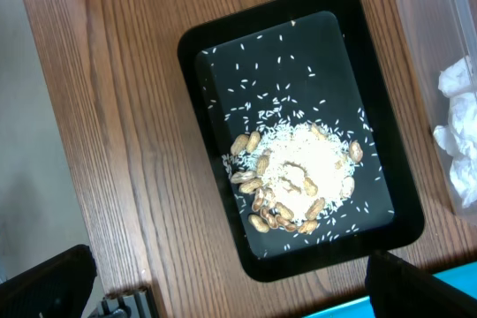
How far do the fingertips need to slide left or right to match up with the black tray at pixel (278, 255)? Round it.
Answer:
Right 5 cm
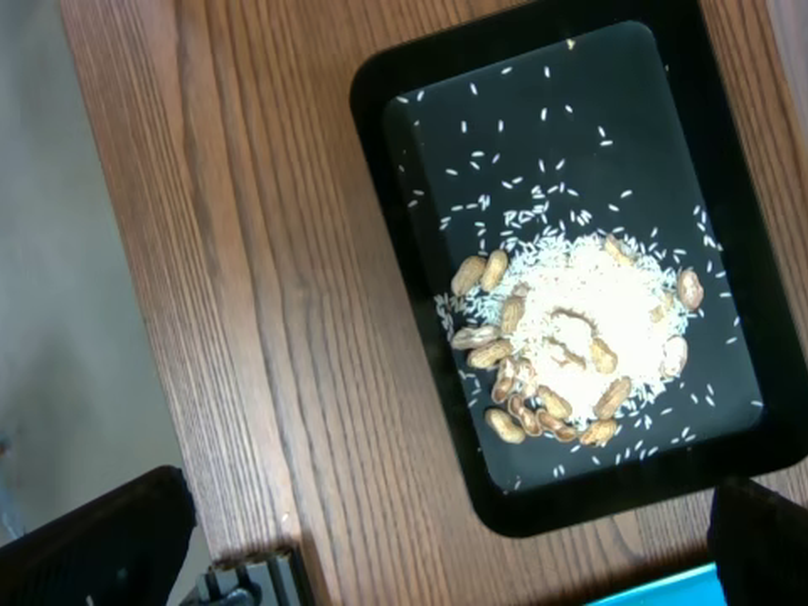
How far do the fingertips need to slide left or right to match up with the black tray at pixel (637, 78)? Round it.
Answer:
Right 11 cm
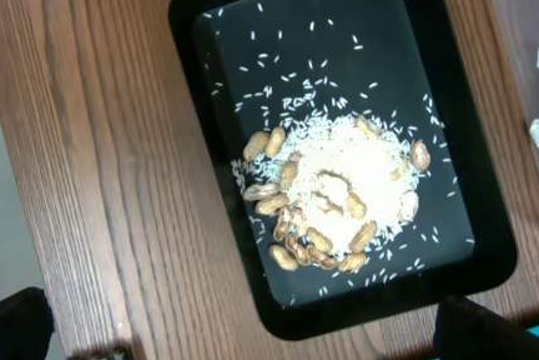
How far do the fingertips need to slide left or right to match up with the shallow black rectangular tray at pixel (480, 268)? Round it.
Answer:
Right 18 cm
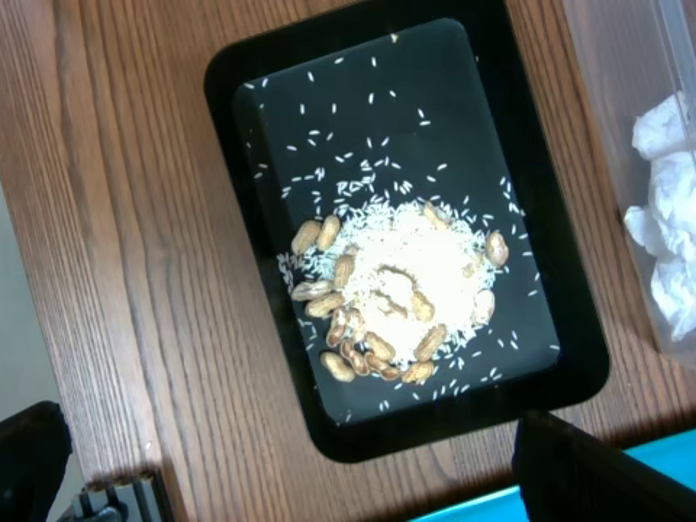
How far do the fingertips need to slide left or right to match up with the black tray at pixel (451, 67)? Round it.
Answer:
Right 11 cm
